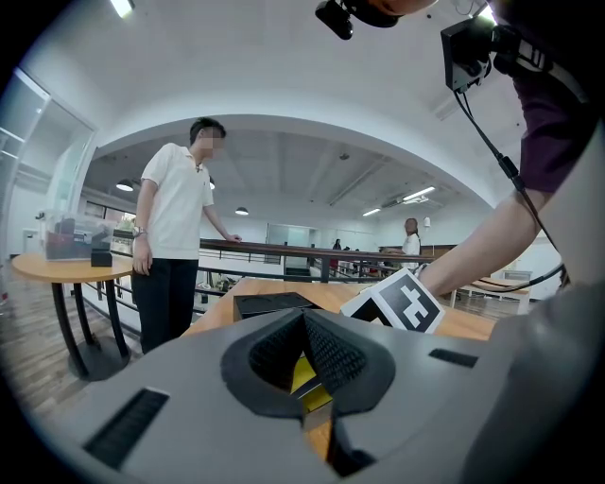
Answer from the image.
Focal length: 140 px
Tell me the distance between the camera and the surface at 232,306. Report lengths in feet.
1.6
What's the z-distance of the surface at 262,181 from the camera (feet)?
16.4
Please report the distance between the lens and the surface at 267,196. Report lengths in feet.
19.7
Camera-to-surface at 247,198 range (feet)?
19.5
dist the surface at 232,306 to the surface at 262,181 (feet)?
17.5
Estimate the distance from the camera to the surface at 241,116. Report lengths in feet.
3.5
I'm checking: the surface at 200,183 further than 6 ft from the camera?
No
